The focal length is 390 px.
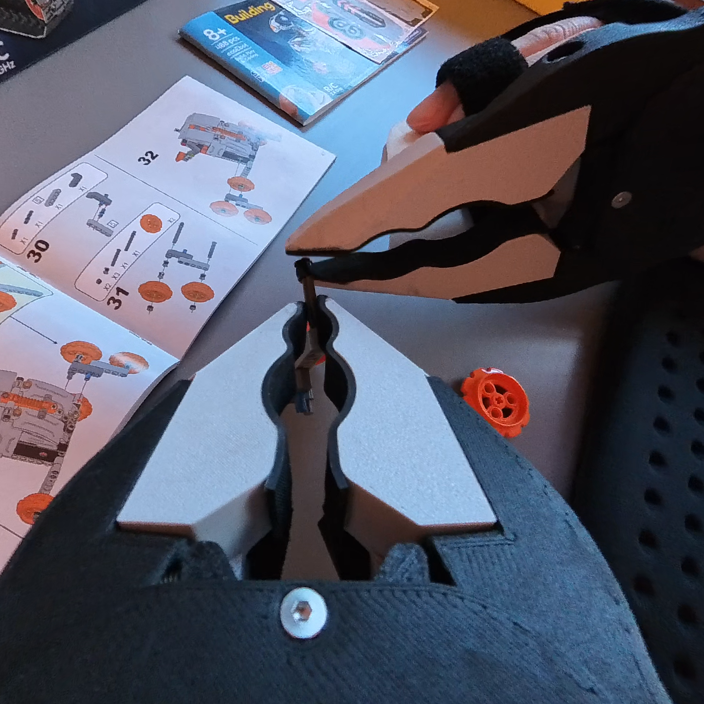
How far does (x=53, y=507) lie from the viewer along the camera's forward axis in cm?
6.3

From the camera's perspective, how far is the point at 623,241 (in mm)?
151

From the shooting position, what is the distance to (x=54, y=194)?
201mm

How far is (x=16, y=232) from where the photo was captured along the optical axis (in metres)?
0.19

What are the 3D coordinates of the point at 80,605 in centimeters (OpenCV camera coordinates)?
(-3.8, 3.5, 5.2)

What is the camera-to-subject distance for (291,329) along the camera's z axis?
4.59 inches

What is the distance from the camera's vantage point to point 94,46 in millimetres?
256

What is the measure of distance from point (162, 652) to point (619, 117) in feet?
0.53

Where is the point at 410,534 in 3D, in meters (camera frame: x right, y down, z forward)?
(0.009, 0.029, 0.066)

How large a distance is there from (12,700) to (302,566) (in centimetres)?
14.9

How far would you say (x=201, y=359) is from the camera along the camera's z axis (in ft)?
0.65

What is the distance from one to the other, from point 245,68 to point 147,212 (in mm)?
147

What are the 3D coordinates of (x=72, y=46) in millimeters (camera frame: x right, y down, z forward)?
(-198, -216, 250)

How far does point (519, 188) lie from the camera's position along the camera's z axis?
133 millimetres

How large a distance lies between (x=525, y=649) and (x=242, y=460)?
0.05 metres

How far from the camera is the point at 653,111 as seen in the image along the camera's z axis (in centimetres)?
11.7
